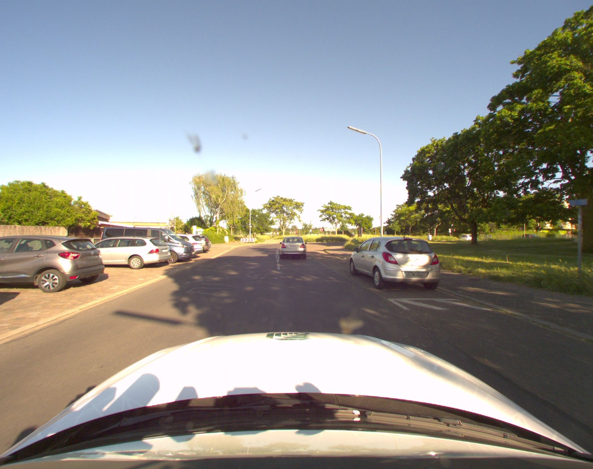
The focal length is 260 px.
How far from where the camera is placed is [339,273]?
34.8ft

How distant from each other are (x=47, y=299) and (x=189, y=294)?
3.36 m

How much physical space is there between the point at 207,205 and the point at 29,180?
111 ft

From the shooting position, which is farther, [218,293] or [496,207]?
[496,207]

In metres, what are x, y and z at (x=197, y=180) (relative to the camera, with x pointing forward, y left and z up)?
(43.77, 16.92, 9.08)

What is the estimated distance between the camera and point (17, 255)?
270 inches

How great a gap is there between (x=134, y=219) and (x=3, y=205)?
857 inches

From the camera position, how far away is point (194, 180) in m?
44.3

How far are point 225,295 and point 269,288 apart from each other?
1313 mm

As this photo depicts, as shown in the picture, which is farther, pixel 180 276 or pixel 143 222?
pixel 143 222

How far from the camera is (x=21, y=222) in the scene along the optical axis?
13.0m

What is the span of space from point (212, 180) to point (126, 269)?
35.5 metres

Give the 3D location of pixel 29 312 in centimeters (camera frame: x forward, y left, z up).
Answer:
(511, 546, -157)

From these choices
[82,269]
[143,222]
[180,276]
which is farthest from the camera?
[143,222]

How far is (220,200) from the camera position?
40.8 meters

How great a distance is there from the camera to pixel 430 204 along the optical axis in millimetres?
37072

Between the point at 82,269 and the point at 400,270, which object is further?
the point at 82,269

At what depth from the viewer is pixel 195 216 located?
175 ft

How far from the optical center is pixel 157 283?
328 inches

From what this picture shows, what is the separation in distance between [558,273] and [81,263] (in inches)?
515

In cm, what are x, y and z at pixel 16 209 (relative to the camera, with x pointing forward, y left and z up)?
(1258, 1416, 125)

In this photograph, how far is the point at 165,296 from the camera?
660 centimetres

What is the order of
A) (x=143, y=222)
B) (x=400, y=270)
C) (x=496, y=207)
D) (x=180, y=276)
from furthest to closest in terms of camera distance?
(x=143, y=222) > (x=496, y=207) > (x=180, y=276) > (x=400, y=270)
